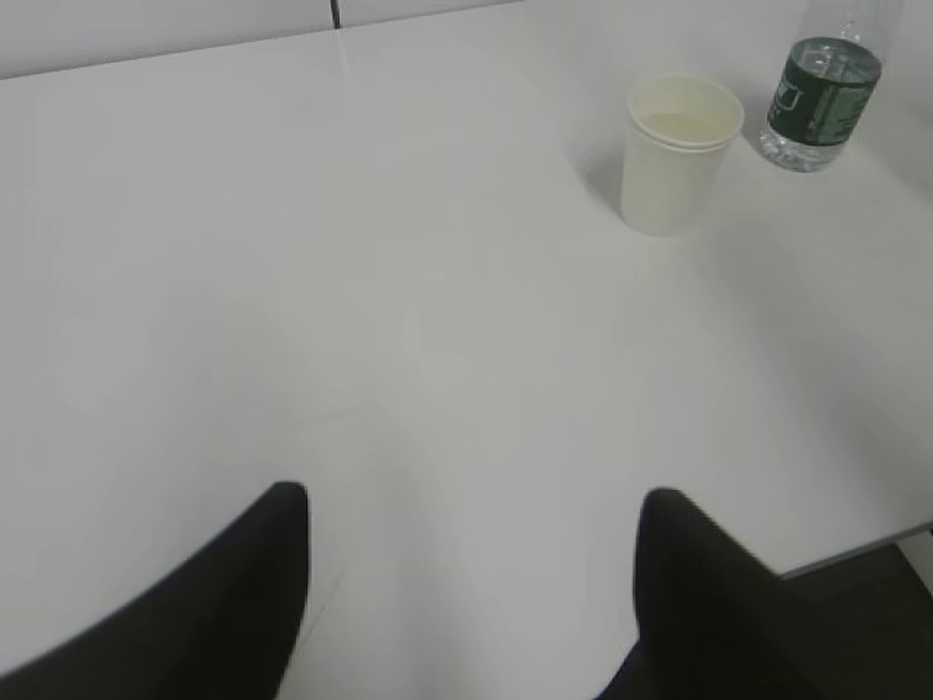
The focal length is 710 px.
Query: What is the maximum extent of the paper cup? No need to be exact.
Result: Approximately 10 centimetres
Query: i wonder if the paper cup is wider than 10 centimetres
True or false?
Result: False
